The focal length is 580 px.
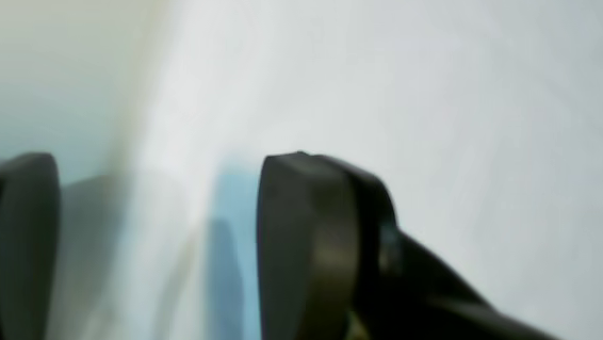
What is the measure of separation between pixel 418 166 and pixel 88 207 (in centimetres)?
11.5

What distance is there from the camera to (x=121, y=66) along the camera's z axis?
0.133 metres

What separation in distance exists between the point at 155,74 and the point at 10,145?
40mm

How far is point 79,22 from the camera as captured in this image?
4.99 inches

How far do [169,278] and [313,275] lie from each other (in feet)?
0.202

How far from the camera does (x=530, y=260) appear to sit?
0.788 ft

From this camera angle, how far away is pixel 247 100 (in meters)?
0.158

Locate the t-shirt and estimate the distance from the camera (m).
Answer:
[446, 101], 0.216 m

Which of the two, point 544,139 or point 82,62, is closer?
point 82,62

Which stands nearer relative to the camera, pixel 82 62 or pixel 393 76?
pixel 82 62

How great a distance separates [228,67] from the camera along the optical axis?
0.155 metres

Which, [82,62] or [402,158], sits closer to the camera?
[82,62]

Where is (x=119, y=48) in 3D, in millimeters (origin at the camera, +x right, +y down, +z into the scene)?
(-43, -29, 133)

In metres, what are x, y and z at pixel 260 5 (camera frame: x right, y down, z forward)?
(-0.012, -0.045, 0.165)

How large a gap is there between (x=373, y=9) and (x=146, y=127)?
93 millimetres

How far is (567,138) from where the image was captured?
0.272 meters

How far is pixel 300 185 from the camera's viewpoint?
92 mm

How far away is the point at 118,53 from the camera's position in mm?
132
